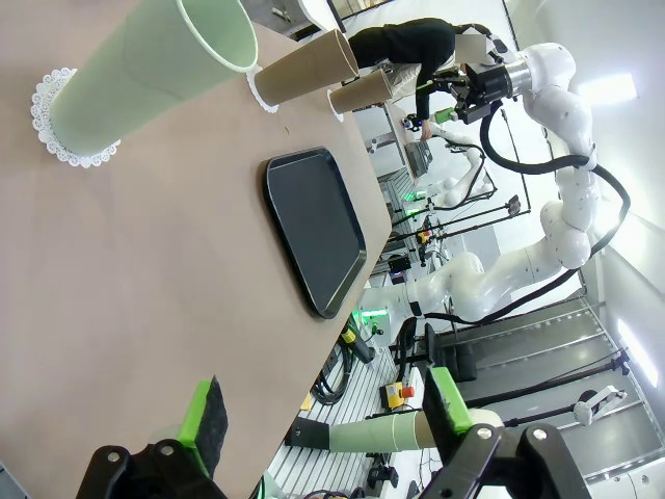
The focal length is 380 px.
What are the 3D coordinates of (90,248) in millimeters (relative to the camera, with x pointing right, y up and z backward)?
(-178, 7, -247)

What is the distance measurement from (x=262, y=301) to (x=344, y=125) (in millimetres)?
905

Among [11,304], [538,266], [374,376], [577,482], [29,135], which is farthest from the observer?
[374,376]

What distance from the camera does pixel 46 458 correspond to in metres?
0.160

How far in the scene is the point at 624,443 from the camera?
2274mm

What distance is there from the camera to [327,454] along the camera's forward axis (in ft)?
2.498

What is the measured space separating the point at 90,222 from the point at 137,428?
160 mm

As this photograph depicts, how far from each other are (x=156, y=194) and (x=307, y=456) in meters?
0.590

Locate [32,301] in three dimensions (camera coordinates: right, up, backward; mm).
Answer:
(-189, -28, -190)

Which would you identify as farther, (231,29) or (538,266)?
(538,266)

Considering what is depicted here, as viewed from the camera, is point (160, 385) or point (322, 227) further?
point (322, 227)

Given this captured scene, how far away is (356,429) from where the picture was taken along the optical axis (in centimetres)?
75.0

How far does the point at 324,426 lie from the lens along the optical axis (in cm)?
74.7

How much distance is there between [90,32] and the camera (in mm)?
277

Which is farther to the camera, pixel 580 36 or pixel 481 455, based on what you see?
pixel 580 36

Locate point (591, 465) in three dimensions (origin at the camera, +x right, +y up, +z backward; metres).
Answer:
(2.202, -1.718, -2.227)

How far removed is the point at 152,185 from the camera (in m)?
0.329

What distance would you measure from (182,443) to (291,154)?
610 millimetres

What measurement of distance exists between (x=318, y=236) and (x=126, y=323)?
0.470m

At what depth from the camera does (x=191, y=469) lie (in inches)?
3.13

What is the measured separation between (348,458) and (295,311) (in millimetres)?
514

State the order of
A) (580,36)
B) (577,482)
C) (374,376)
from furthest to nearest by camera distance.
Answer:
(580,36) → (374,376) → (577,482)

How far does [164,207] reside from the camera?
0.340 meters
